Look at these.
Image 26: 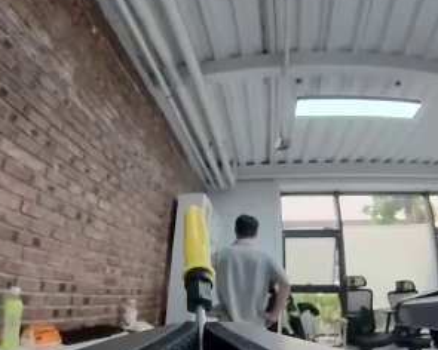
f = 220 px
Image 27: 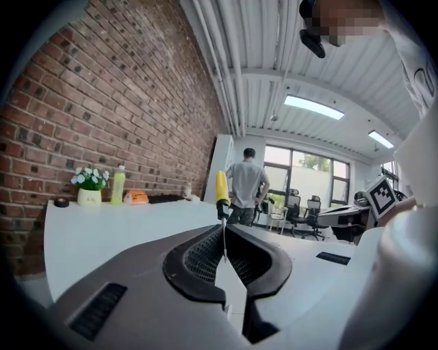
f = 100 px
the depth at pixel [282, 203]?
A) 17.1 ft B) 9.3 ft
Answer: B) 9.3 ft
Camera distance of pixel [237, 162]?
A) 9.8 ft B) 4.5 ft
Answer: A) 9.8 ft
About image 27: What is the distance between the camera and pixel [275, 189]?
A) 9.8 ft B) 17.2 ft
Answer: A) 9.8 ft
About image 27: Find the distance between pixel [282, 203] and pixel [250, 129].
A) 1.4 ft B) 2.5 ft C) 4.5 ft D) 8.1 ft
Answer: D) 8.1 ft
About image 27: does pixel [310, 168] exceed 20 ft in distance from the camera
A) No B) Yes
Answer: A) No
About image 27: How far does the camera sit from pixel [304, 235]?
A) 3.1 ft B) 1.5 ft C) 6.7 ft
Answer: C) 6.7 ft
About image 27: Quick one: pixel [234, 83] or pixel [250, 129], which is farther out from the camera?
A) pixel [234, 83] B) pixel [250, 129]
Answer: B) pixel [250, 129]
